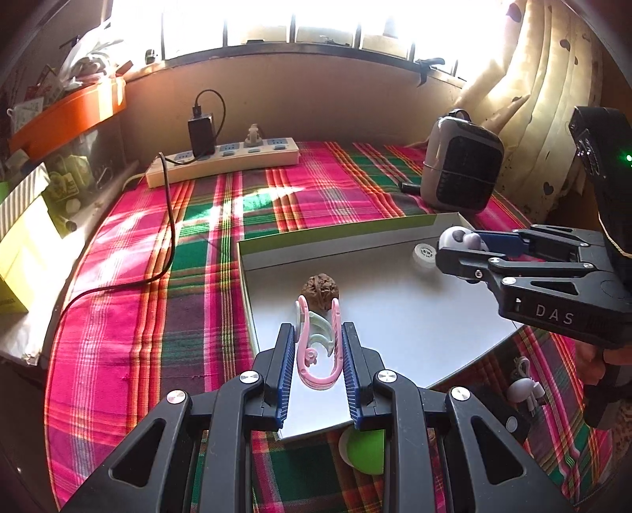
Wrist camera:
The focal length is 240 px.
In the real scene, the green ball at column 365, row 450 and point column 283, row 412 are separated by 0.06 m, point to point.
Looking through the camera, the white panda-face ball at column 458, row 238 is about 0.16 m away.
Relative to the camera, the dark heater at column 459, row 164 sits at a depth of 0.25 m.
